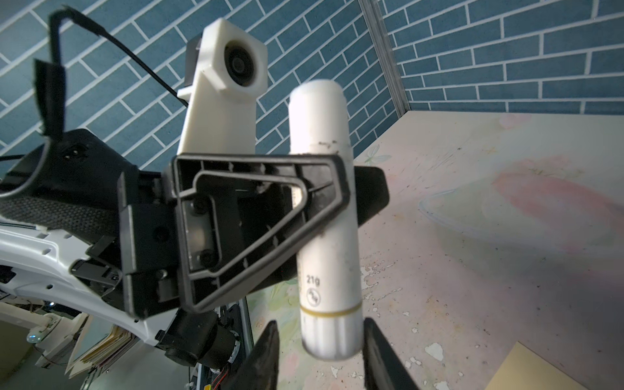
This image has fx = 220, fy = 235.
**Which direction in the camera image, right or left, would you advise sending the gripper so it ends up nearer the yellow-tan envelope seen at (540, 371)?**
right

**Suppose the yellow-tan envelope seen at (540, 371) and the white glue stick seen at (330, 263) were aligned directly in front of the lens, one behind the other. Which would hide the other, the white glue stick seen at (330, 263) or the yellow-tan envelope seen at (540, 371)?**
the white glue stick

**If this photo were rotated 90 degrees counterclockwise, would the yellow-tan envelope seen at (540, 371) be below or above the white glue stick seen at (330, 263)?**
above

